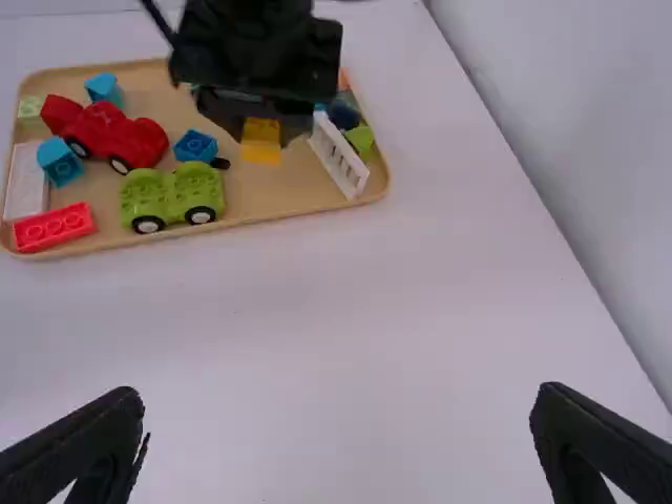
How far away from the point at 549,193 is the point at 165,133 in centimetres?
43.9

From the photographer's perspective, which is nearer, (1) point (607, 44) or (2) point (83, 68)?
(1) point (607, 44)

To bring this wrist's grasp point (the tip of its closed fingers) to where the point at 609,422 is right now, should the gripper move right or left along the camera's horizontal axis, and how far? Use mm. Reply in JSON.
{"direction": "right", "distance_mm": 46}

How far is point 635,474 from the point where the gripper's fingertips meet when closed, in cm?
5.5

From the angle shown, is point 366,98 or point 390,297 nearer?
point 390,297

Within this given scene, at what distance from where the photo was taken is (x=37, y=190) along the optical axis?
39.1 centimetres

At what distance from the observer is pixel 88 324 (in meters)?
0.347

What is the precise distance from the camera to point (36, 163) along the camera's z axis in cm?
40.6

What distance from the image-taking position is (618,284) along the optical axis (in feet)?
1.349

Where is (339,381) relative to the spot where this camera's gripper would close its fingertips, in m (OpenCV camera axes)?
(0.001, 0.069, 0.247)

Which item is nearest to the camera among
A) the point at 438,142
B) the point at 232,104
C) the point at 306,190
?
the point at 232,104

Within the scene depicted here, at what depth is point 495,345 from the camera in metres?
0.370

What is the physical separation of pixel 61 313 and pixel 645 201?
1.731ft

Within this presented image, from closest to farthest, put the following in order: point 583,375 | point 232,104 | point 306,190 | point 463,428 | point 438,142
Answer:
point 232,104 → point 463,428 → point 583,375 → point 306,190 → point 438,142

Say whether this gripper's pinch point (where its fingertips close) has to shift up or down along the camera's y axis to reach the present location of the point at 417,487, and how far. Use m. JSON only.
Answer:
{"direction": "down", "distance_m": 0.138}

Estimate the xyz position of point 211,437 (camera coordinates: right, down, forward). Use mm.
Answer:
(-96, 138, 312)

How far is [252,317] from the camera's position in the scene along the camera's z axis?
0.364 metres

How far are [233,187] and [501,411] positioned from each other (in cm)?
32.9

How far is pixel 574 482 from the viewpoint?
0.080 m

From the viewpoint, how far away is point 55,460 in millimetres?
67

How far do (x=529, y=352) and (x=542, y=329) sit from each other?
0.029 metres

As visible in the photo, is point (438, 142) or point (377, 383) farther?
point (438, 142)

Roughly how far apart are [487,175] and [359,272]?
0.204 m

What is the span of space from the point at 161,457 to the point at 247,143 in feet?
0.808

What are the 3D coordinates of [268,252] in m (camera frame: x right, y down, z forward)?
(-0.067, -0.004, 0.398)

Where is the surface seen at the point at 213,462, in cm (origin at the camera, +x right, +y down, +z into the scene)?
(-9.2, 15.3, 30.4)

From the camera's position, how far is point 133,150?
16.05 inches
